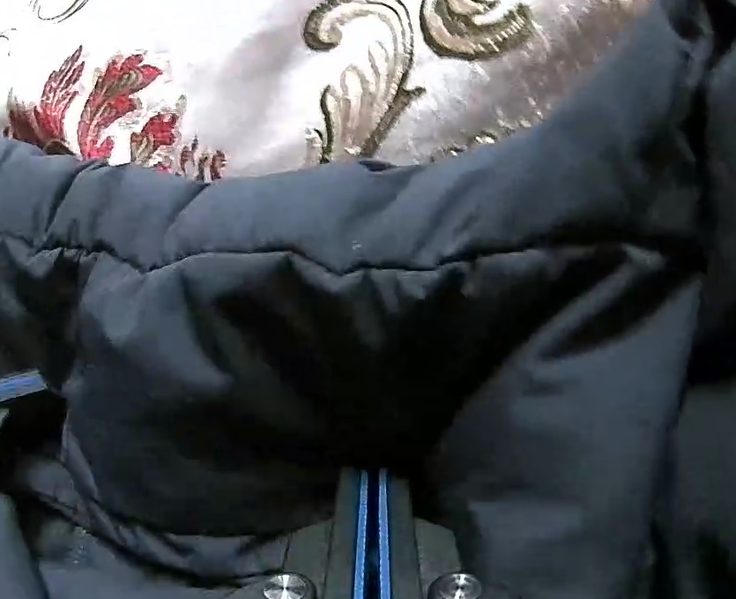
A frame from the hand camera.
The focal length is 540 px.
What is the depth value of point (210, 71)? 14.0 centimeters.
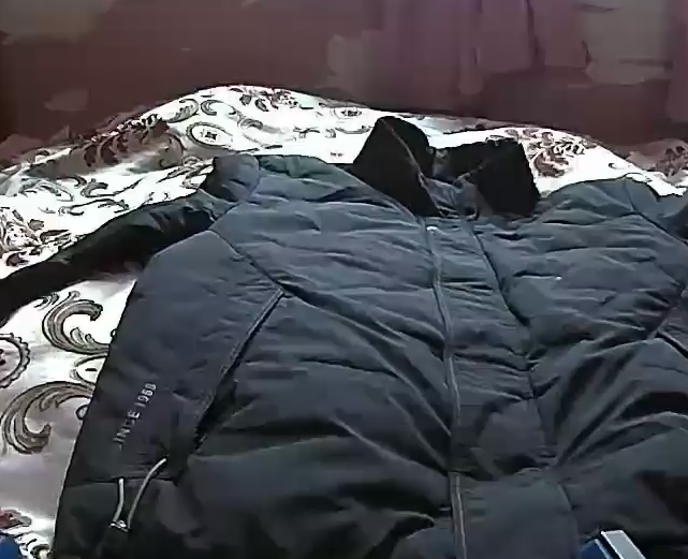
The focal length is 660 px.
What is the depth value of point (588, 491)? 31.1 centimeters.
